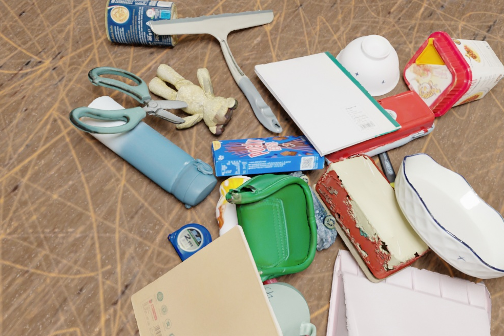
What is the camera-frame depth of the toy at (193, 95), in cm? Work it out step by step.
Edge pixels: (159, 65), (221, 133)
Real size across the view ≈ 14.8 cm
Size in pixels = √((221 - 159)² + (133 - 65)²) = 92 px
Focal length ≈ 470 px
Distance = focal length · real size / size in pixels = 470 · 14.8 / 92 = 75.6 cm
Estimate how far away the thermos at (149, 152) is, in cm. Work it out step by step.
Edge pixels: (89, 104), (208, 194)
Real size across the view ≈ 22.2 cm
Size in pixels = √((208 - 89)² + (194 - 104)²) = 149 px
Distance = focal length · real size / size in pixels = 470 · 22.2 / 149 = 70.0 cm
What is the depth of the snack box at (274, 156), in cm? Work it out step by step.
Edge pixels: (213, 164), (324, 157)
Real size across the view ≈ 16.5 cm
Size in pixels = √((324 - 213)² + (164 - 157)²) = 111 px
Distance = focal length · real size / size in pixels = 470 · 16.5 / 111 = 69.9 cm
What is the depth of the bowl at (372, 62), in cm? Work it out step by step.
Edge pixels: (352, 40), (396, 85)
Real size across the view ≈ 10.9 cm
Size in pixels = √((396 - 352)² + (85 - 40)²) = 63 px
Distance = focal length · real size / size in pixels = 470 · 10.9 / 63 = 81.3 cm
